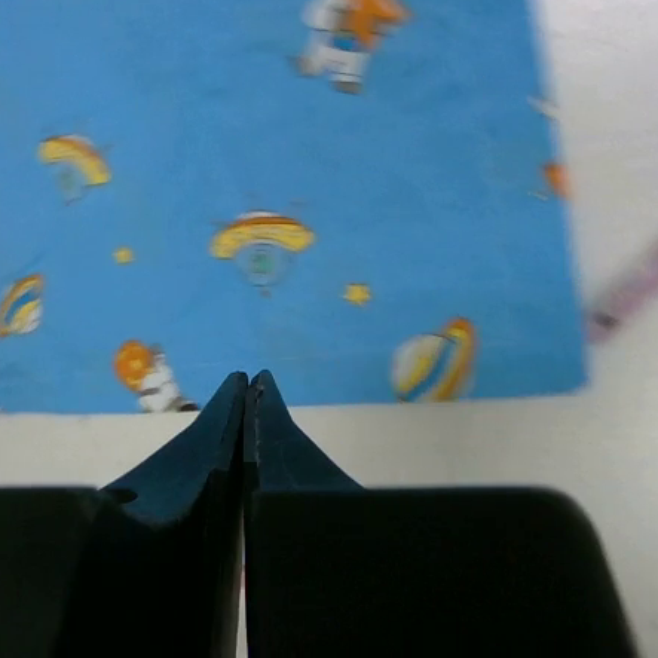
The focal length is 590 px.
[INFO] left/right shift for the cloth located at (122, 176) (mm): left by 80
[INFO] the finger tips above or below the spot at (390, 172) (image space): below
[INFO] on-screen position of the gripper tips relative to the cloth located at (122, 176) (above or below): below
